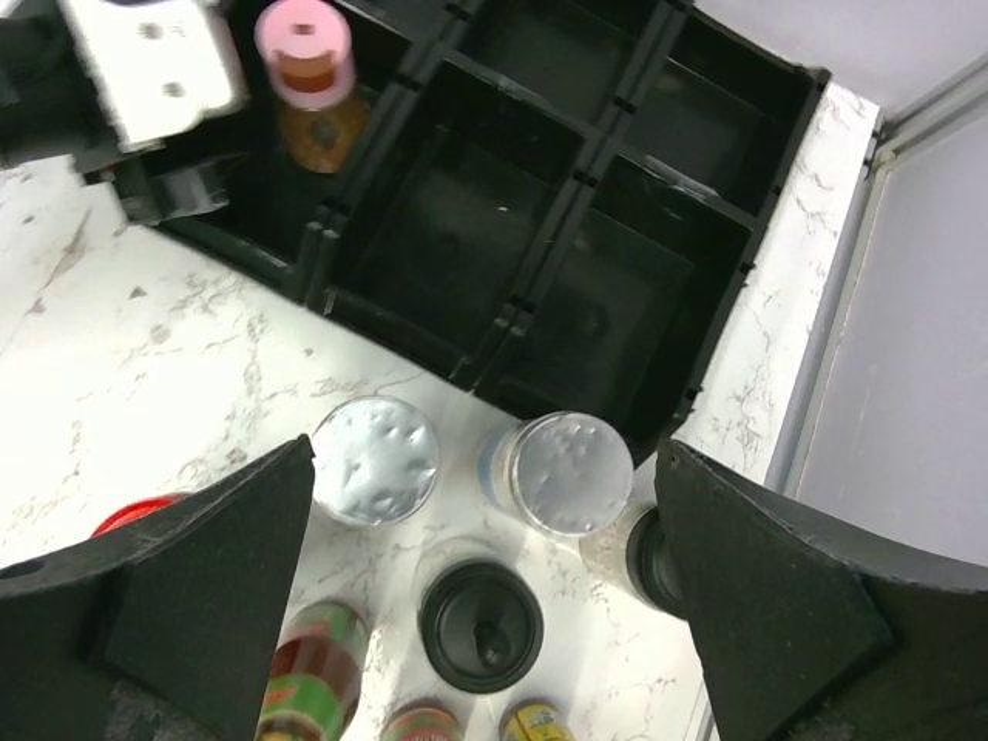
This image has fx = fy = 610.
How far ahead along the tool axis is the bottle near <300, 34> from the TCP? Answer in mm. 261 mm
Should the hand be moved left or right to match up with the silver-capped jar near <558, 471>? right
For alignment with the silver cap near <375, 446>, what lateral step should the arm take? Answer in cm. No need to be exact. 5 cm to the left
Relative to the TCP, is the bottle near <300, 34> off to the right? no
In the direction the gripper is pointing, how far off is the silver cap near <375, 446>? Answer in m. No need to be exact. 0.06 m
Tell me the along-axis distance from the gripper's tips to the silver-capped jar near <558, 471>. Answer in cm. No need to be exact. 6 cm
